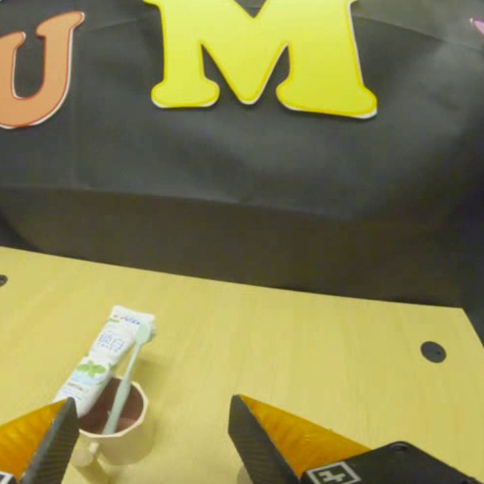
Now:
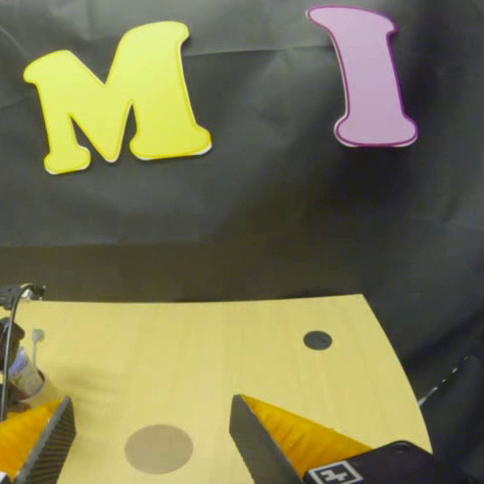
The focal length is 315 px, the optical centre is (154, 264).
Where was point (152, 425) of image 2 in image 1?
hidden
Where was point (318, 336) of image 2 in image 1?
[434, 348]
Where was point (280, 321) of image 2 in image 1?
[398, 326]
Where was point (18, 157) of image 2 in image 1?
[113, 84]
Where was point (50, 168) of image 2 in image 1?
[159, 99]
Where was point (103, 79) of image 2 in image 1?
[252, 13]
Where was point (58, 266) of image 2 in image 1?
[138, 224]
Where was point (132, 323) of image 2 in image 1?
[232, 309]
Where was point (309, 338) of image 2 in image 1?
[425, 348]
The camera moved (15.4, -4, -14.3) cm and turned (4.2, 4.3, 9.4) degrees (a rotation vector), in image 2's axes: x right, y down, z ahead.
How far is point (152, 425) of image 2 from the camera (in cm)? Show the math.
In image 1: hidden, so can't triangulate
Estimated depth ≈ 39.6 cm
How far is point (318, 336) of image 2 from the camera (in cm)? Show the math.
In image 1: (434, 348)
Lens distortion: too large to triangulate
Estimated depth ≈ 50.1 cm
